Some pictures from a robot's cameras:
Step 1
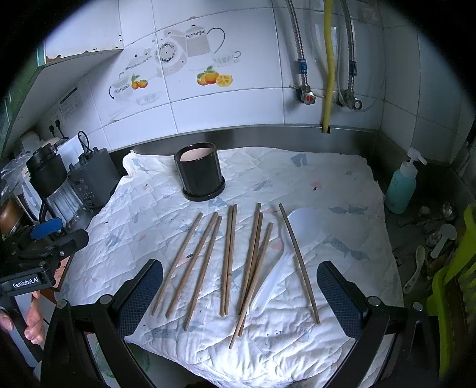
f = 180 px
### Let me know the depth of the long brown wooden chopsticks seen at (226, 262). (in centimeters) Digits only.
29.7

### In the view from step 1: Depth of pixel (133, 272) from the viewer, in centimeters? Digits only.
30.0

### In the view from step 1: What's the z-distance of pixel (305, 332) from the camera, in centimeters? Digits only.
19.1

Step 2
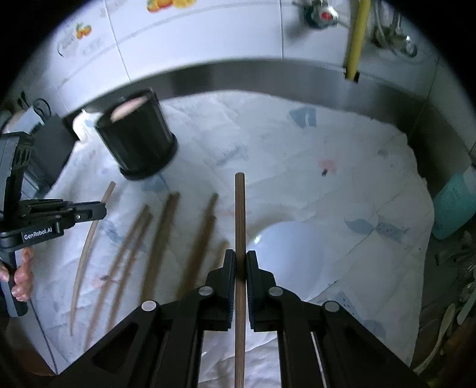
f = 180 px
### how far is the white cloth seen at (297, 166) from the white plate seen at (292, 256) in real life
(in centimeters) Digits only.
12.2

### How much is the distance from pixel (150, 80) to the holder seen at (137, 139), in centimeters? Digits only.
17.9

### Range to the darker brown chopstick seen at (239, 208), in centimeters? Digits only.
14.2

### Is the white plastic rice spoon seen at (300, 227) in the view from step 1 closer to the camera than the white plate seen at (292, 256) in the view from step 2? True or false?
False

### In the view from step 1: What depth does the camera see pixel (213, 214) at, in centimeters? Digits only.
39.2

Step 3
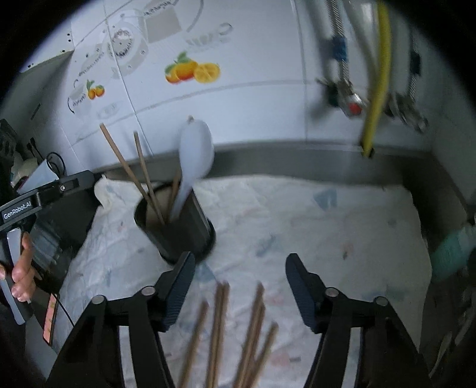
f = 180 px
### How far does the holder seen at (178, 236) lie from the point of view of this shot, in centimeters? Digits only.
24.4

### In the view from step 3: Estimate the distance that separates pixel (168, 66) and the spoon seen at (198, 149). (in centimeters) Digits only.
17.5

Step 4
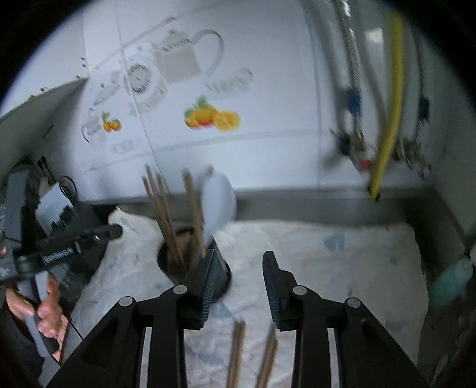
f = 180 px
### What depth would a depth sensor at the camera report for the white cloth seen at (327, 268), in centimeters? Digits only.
30.6

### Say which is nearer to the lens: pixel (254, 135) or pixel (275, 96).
pixel (275, 96)

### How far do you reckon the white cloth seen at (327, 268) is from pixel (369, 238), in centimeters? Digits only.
11.5

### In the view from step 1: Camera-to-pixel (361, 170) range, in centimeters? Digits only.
42.0

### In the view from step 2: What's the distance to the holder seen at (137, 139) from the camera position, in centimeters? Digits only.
20.6

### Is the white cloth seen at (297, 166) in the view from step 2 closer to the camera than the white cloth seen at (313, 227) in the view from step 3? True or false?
True

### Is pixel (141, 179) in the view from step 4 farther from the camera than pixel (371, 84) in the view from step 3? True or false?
True

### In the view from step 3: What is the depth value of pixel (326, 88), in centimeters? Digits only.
22.6

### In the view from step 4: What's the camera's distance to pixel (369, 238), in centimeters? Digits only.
30.5

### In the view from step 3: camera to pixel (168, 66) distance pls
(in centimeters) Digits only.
22.9

